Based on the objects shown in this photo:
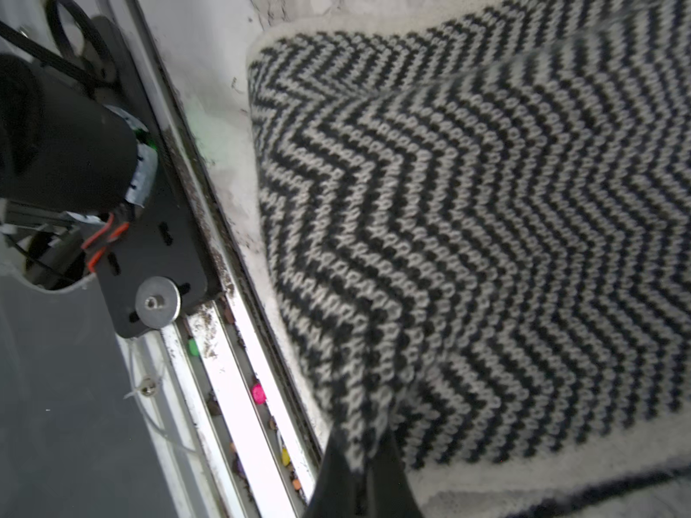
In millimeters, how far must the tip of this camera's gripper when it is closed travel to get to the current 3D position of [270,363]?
98

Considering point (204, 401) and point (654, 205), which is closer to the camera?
point (654, 205)

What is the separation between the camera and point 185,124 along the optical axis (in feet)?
0.658

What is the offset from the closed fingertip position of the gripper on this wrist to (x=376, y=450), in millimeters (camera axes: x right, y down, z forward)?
(5, -7, -26)

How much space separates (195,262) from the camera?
0.177 metres

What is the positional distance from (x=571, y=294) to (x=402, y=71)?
0.382ft

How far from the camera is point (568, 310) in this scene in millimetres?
115

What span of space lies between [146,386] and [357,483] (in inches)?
6.83

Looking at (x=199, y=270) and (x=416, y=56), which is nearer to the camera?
(x=416, y=56)

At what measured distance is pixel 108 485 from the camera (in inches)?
7.33

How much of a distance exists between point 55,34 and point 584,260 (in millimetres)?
319

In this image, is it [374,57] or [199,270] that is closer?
[374,57]

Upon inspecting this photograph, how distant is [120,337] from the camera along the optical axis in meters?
0.186

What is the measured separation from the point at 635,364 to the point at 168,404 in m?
0.241

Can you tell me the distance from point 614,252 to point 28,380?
0.339 metres

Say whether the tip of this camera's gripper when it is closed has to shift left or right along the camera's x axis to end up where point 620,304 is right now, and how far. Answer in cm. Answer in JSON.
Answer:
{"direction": "right", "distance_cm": 10.8}

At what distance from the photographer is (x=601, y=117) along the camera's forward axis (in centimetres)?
11.2

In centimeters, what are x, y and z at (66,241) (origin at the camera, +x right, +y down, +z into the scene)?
(-17.4, -1.0, 18.4)

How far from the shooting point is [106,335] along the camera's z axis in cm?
19.0

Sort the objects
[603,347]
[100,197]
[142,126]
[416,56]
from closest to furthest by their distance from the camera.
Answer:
[603,347] → [416,56] → [100,197] → [142,126]

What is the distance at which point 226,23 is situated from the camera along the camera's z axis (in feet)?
0.653

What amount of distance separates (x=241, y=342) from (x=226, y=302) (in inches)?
1.01

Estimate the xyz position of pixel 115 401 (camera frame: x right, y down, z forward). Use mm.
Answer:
(-146, 85, 188)

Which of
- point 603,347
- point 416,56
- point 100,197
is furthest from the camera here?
point 100,197

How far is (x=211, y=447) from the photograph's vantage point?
0.588ft

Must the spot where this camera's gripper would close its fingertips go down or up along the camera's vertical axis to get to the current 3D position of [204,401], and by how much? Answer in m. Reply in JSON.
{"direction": "down", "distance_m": 0.034}

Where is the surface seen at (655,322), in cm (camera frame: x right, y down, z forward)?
(12.4, 2.4, 11.3)
